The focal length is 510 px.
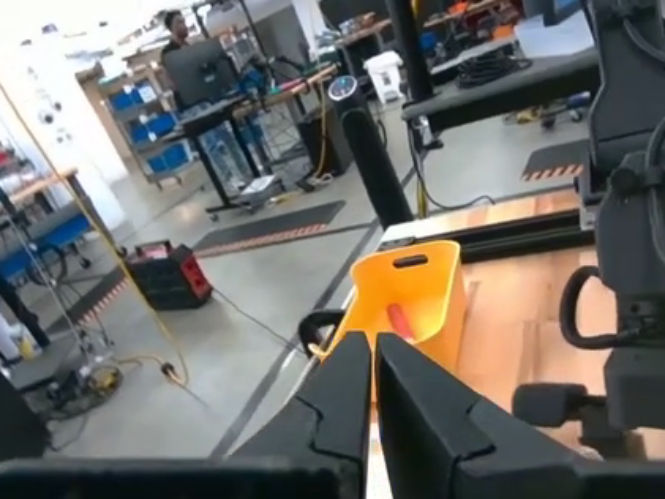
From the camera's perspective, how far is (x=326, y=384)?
0.255 feet

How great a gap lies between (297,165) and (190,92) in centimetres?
124.8

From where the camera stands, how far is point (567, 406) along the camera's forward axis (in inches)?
13.69

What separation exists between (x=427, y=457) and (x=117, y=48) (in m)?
5.73

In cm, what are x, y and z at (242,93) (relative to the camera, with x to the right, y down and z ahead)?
(-79.4, -136.4, 451.7)

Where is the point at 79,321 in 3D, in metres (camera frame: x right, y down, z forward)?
(-1.790, 0.509, 3.565)

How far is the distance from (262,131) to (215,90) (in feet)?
3.40

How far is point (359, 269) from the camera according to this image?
2.153 feet

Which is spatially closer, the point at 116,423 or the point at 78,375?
the point at 116,423

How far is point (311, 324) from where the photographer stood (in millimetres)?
675

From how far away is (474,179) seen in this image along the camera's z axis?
10.772 feet

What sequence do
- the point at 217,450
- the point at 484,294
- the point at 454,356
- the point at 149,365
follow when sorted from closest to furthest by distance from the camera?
the point at 454,356, the point at 484,294, the point at 217,450, the point at 149,365

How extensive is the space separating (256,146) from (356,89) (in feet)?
10.46

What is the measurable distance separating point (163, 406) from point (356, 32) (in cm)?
441.7

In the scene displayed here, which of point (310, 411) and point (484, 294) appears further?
point (484, 294)

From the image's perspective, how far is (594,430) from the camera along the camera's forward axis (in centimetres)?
33.6

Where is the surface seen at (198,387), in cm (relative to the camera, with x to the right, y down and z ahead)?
(-63.0, 64.8, 236.6)

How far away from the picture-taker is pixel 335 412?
6.8 cm

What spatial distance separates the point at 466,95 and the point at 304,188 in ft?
11.96

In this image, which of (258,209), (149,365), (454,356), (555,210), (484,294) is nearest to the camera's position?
(454,356)

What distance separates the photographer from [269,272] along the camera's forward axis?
3268mm

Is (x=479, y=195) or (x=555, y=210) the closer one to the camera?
(x=555, y=210)

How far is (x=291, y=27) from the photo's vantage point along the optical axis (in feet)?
17.39
